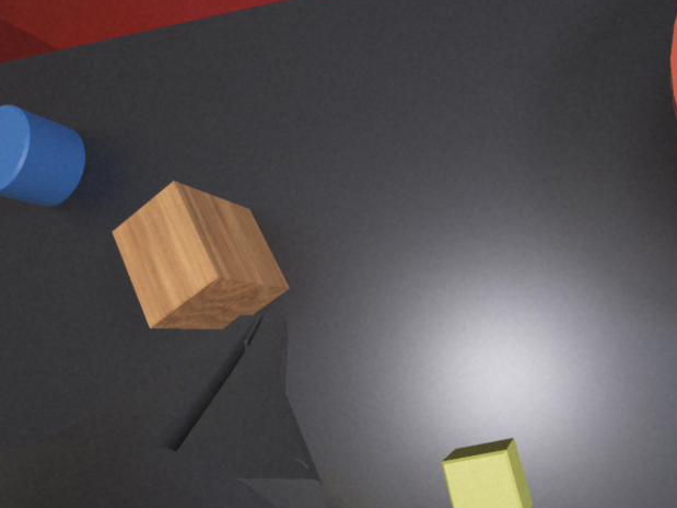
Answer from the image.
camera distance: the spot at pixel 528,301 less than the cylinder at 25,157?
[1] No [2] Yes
[2]
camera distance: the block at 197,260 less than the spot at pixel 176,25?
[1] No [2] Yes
[2]
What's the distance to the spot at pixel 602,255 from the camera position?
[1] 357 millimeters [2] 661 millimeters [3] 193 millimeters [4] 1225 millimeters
[3]
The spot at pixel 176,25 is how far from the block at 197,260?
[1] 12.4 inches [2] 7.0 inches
[2]
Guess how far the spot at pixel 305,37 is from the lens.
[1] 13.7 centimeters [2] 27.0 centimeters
[2]
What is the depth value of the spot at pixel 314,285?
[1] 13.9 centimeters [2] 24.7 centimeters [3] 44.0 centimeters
[2]
